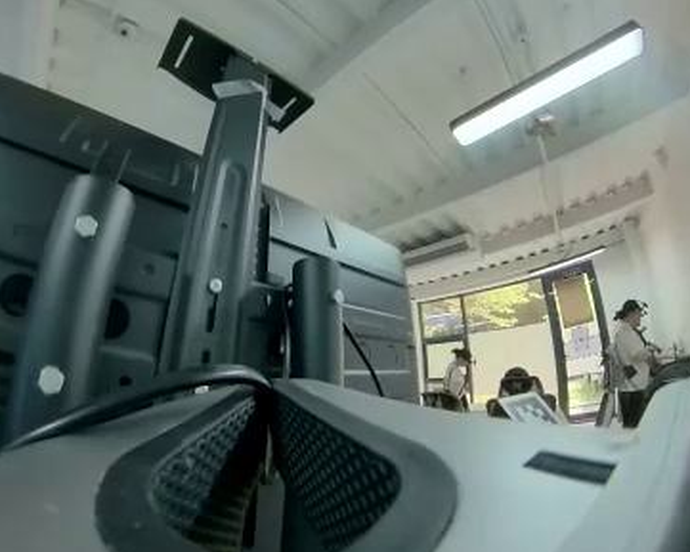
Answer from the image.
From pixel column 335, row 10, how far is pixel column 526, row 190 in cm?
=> Roughly 291.9cm.
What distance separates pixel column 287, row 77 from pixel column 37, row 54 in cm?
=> Estimated: 147.1cm.
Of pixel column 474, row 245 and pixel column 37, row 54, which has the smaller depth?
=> Pixel column 37, row 54.
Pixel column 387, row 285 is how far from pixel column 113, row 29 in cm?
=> Around 181.1cm, point to point.
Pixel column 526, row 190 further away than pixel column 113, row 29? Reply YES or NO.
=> YES.
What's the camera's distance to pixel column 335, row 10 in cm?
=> Maybe 110.3cm.
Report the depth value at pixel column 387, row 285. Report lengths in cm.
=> The depth is 66.3cm.
